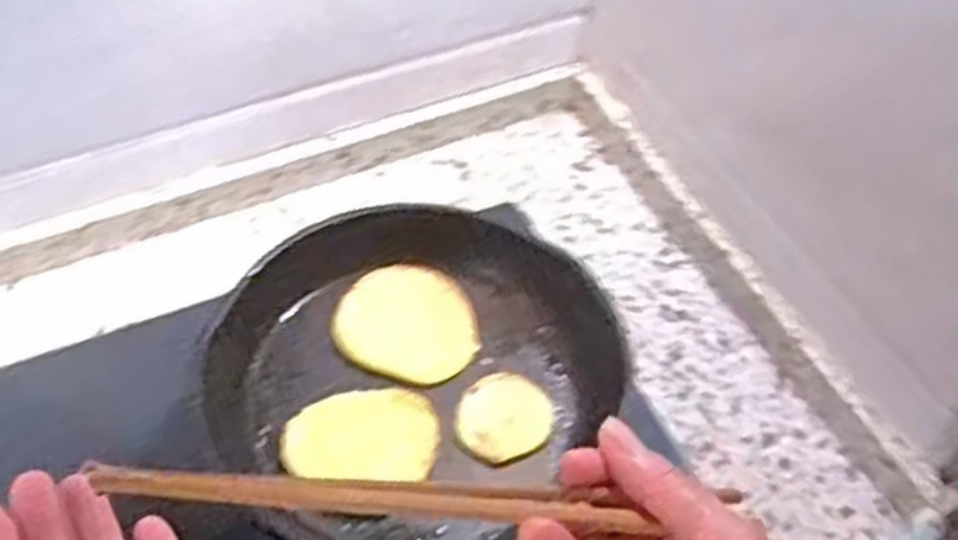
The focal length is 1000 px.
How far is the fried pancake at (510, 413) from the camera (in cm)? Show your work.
Edges: (454, 419), (555, 419)
Physical size ≈ 6.2 cm
Apparent size = 555 − 454 = 101 px
Depth = focal length × physical size ÷ apparent size = 1000 × 6.2 ÷ 101 = 61.4 cm
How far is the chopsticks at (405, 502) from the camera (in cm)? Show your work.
Edges: (81, 473), (647, 514)
Physical size ≈ 19.4 cm
Apparent size = √((647 − 81)² + (514 − 473)²) = 567 px
Depth = focal length × physical size ÷ apparent size = 1000 × 19.4 ÷ 567 = 34.2 cm
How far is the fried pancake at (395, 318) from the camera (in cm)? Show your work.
Edges: (331, 325), (478, 325)
Physical size ≈ 9.7 cm
Apparent size = 478 − 331 = 147 px
Depth = focal length × physical size ÷ apparent size = 1000 × 9.7 ÷ 147 = 66.0 cm
